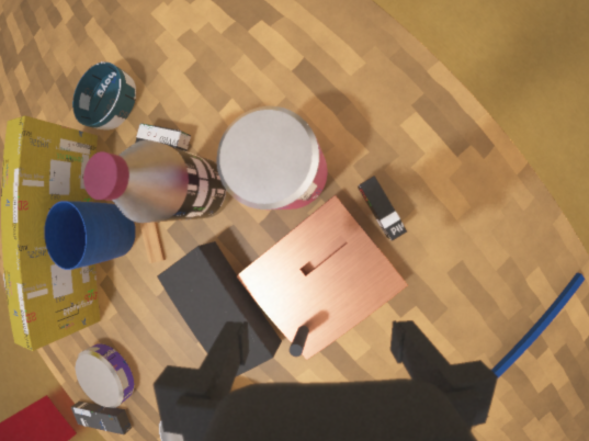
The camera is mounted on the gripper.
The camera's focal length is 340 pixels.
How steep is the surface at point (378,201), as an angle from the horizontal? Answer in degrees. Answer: 1°
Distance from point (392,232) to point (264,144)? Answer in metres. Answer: 0.134 m
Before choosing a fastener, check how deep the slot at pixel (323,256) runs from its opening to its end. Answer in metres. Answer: 0.018 m
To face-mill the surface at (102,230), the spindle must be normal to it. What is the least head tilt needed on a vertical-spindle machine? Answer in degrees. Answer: 89°
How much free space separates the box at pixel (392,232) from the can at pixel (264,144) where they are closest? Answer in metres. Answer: 0.031 m
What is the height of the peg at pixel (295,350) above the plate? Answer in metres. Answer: 0.048 m
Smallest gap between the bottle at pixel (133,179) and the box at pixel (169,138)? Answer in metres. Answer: 0.012 m
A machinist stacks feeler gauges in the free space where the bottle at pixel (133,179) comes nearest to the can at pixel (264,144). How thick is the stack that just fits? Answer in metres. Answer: 0.027 m
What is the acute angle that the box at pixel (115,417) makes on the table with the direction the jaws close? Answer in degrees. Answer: 10°
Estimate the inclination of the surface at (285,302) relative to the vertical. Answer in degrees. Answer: 90°
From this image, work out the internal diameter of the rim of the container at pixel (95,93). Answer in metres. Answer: 0.078 m
